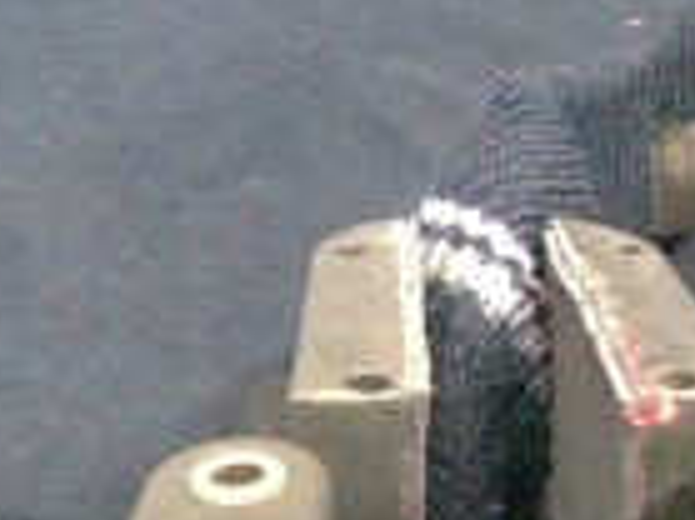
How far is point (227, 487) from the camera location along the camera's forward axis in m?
0.07

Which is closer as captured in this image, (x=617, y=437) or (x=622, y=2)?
(x=617, y=437)

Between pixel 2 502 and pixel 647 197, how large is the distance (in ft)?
0.33

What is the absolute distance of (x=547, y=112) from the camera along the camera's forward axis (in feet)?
0.41

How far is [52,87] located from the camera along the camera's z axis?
204 millimetres

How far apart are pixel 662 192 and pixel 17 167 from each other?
0.351 feet

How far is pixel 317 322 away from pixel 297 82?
12.3 centimetres

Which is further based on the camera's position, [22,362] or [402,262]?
[22,362]

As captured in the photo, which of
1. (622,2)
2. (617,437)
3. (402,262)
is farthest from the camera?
(622,2)

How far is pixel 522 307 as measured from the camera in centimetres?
10.8

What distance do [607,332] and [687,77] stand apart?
0.222 ft

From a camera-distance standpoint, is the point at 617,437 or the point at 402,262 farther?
the point at 402,262

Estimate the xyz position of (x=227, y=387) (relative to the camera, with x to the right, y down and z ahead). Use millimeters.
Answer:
(-18, 20, 166)

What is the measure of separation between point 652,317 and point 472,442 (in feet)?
0.07

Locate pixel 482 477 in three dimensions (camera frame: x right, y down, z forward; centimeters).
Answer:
(1.3, 2.1, 10.2)

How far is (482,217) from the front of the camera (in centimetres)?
11.3

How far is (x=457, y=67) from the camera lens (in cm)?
21.9

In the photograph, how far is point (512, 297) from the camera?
108 mm

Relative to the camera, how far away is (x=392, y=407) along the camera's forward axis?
0.08 m

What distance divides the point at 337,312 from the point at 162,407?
7.3 cm

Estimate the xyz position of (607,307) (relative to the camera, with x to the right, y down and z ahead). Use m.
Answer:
(0.024, 0.004, 0.097)

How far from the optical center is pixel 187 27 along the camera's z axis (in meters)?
0.22

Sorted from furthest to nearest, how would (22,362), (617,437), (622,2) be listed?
(622,2), (22,362), (617,437)
